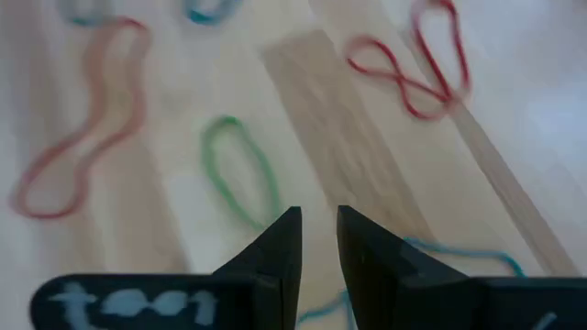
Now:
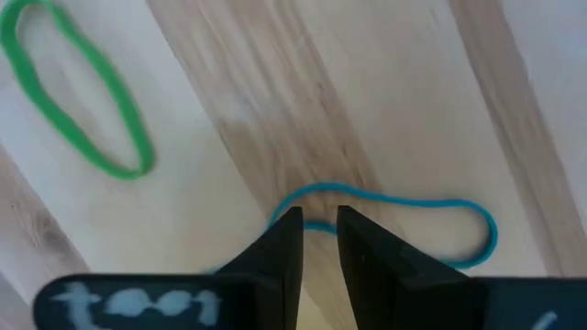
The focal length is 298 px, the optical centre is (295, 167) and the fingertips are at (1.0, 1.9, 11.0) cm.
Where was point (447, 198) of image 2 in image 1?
[484, 250]
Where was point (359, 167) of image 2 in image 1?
[421, 227]
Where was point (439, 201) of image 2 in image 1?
[479, 252]
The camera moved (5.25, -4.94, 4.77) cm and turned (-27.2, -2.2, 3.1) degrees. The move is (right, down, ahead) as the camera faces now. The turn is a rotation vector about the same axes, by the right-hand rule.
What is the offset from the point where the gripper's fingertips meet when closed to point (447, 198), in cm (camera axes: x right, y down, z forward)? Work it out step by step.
In image 1: (484, 250)
Lens distortion: small
Corrected for the turn = (484, 250) rotated by (27.2, 2.2, -3.1) degrees = (499, 95)
Shift in y = 95 - 198 = -103 px
Pixels from centre = 95 - 167 = -72 px
Depth = (focal length * move down - pixels from centre * move ahead) / shift = (298 * (-4.94) - (-72) * 4.77) / (-103) = (-1472.12 - (-343.44)) / (-103) = -1128.68 / (-103) = 11.0 cm
Right of the camera = (x - centre x) * depth / focal length = (447 - 295) * 11.0 / 298 = 5.6 cm
Down from the camera = (y - centre y) * depth / focal length = (198 - 167) * 11.0 / 298 = 1.1 cm
From the fingertips = (right, down, depth) - fingertips = (5.6, 1.1, 11.0) - (1.0, 1.9, 11.0) = (4.6, -0.8, 0.0) cm
Would closing now pinch that exact spot? maybe
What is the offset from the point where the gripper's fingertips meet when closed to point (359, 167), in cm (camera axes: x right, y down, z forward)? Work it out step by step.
In image 1: (421, 227)
Lens distortion: small
Corrected for the turn = (421, 227) rotated by (27.2, 2.2, -3.1) degrees = (437, 75)
Shift in y = 75 - 167 = -92 px
Pixels from centre = 75 - 167 = -92 px
Depth = (focal length * move down - pixels from centre * move ahead) / shift = (298 * (-4.94) - (-92) * 4.77) / (-92) = (-1472.12 - (-438.84)) / (-92) = -1033.28 / (-92) = 11.2 cm
Right of the camera = (x - centre x) * depth / focal length = (359 - 295) * 11.2 / 298 = 2.4 cm
Down from the camera = (y - centre y) * depth / focal length = (167 - 167) * 11.2 / 298 = 0.0 cm
From the fingertips = (right, down, depth) - fingertips = (2.4, 0.0, 11.2) - (1.0, 1.9, 11.0) = (1.4, -1.9, 0.2) cm
Would closing now pinch that exact spot? maybe
